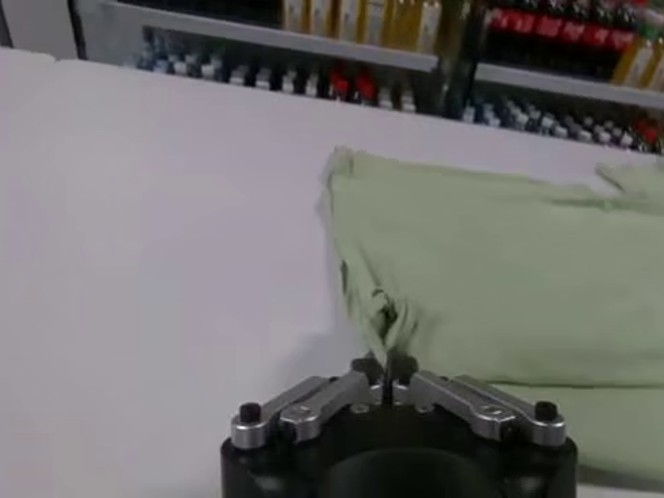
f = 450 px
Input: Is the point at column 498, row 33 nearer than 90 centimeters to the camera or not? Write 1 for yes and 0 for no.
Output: 0
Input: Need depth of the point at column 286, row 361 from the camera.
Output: roughly 27.0 centimeters
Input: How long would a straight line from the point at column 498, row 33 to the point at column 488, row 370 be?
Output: roughly 118.2 centimeters
